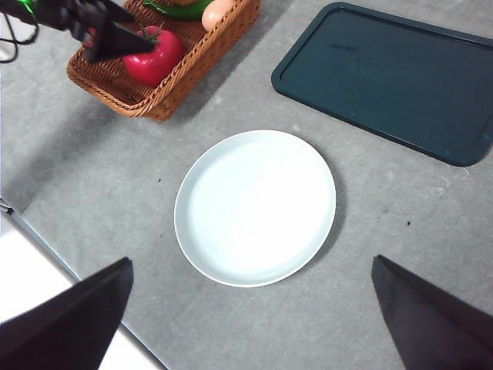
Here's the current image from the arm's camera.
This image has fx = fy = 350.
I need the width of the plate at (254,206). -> About 18.7cm.
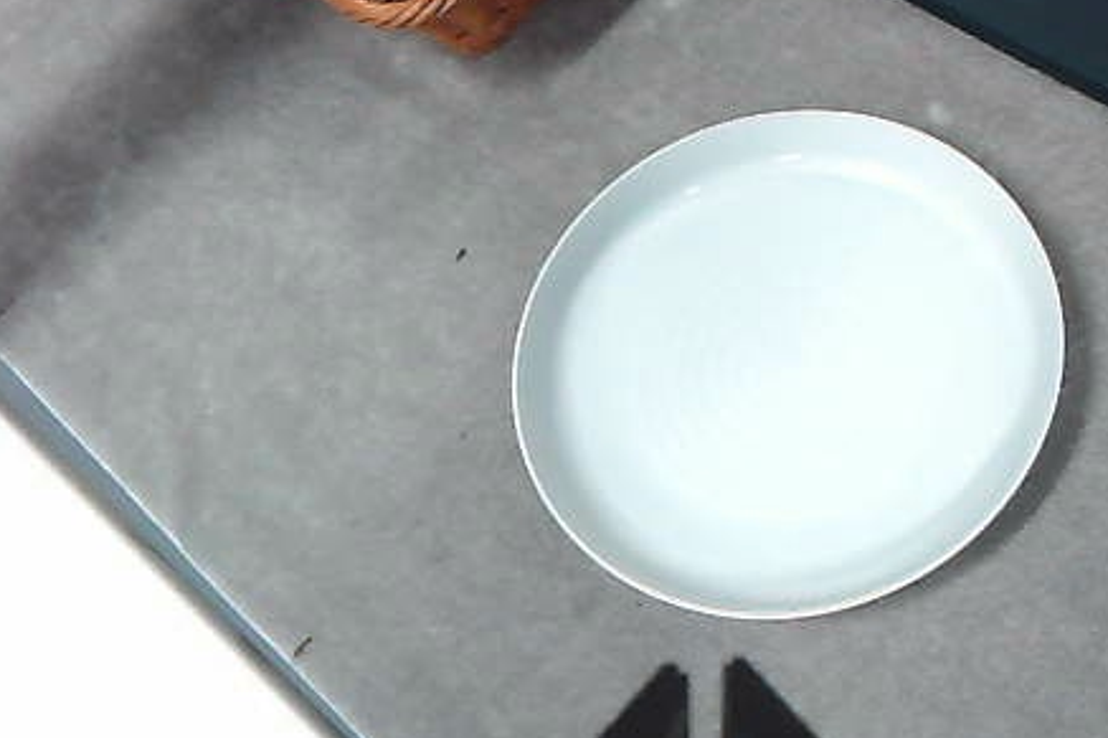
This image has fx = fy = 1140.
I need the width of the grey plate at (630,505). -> About 18.4cm.
